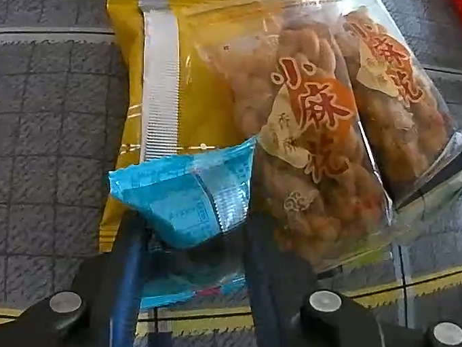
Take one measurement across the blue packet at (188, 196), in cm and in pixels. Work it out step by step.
Physical span ≈ 2.4 cm
Opposite edges: (180, 155), (199, 243)
Apparent span = √((199 − 180)² + (243 − 155)²) = 90 px
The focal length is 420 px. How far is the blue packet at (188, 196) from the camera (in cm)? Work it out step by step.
Depth = focal length × physical span / apparent span = 420 × 2.4 / 90 = 11.2 cm
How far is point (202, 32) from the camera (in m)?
0.143
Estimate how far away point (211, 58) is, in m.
0.139
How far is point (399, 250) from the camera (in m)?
0.155
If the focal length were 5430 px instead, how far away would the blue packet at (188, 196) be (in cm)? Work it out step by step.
Depth = focal length × physical span / apparent span = 5430 × 2.4 / 90 = 144.8 cm
